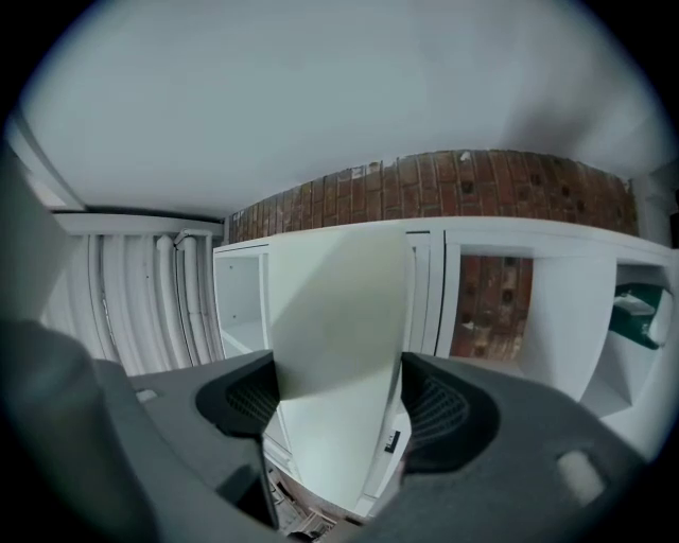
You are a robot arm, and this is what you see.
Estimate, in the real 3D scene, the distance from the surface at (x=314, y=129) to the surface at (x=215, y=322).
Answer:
Somewhere around 1332 mm.
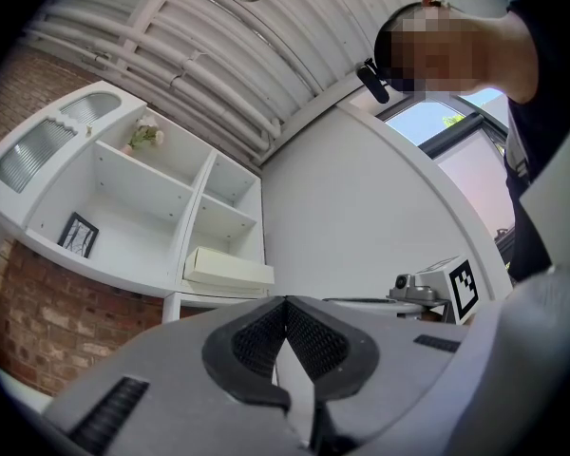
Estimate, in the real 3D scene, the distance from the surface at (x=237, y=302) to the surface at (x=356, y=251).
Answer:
Somewhere around 564 mm.
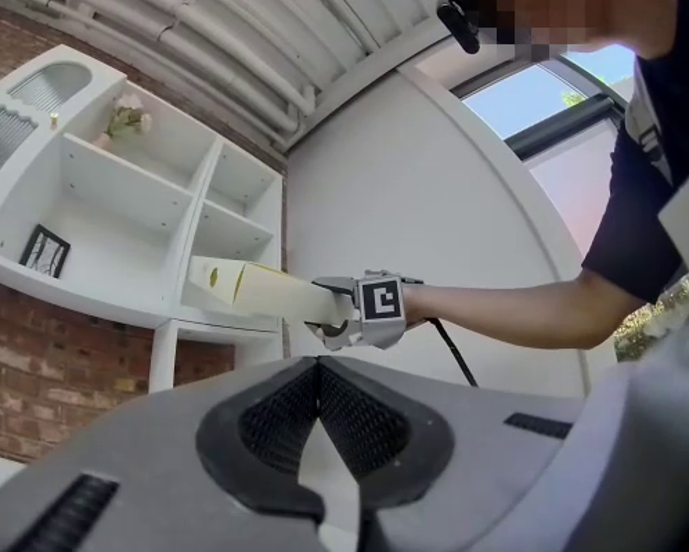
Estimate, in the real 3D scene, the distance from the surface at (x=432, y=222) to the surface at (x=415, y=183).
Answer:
Somewhere around 205 mm.
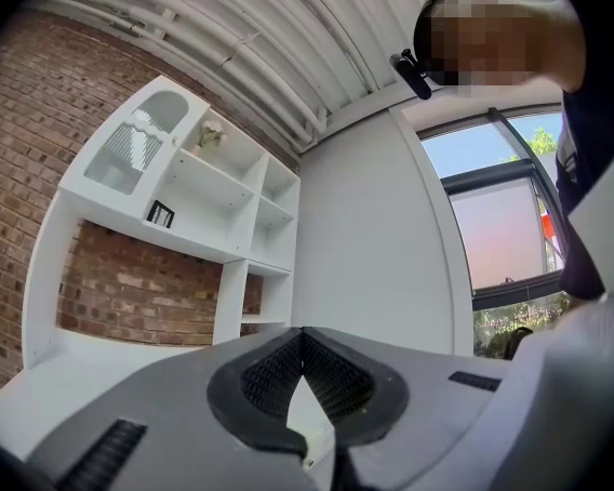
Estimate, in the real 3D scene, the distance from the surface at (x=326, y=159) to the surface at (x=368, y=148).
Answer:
Somewhere around 428 mm.
